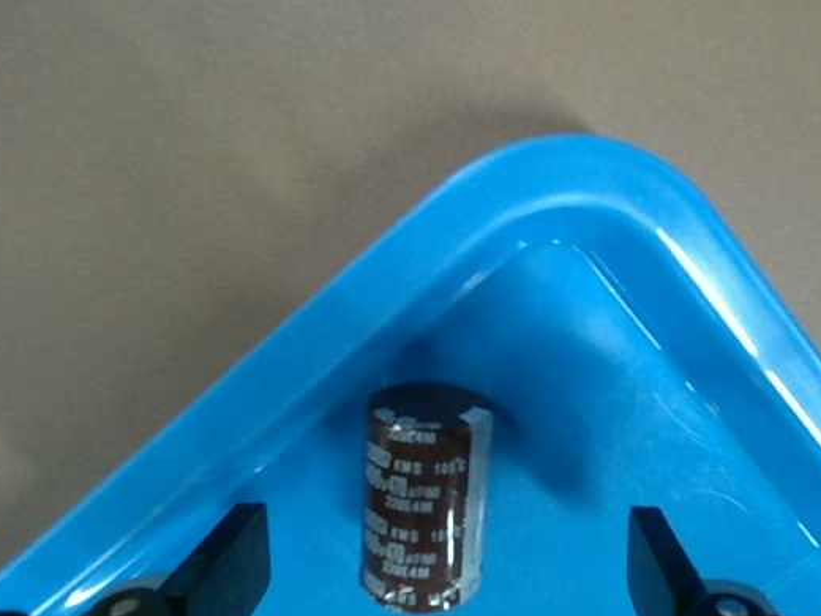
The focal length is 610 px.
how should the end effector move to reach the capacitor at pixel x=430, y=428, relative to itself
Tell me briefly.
The move is 0.1 in left, 1.6 in up and 1.3 in back.
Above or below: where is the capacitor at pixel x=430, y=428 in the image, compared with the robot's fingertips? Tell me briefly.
The capacitor at pixel x=430, y=428 appears above the robot's fingertips in the image.
